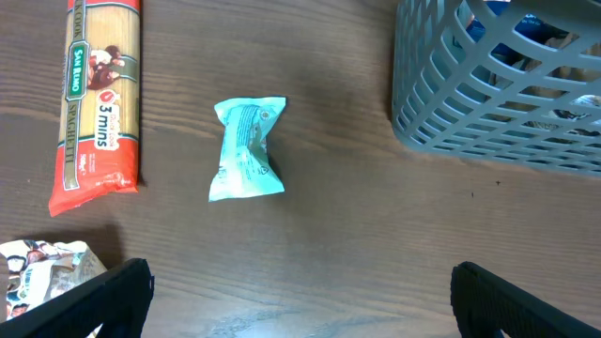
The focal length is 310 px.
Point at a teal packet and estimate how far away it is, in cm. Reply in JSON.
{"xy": [246, 149], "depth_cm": 31.5}
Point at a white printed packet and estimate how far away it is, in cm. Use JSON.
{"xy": [38, 272], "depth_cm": 29.6}
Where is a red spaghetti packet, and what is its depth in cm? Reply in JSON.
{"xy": [101, 94], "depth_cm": 34.7}
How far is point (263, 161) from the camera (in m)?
0.33
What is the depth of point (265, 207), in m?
0.35
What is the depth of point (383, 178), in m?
0.37
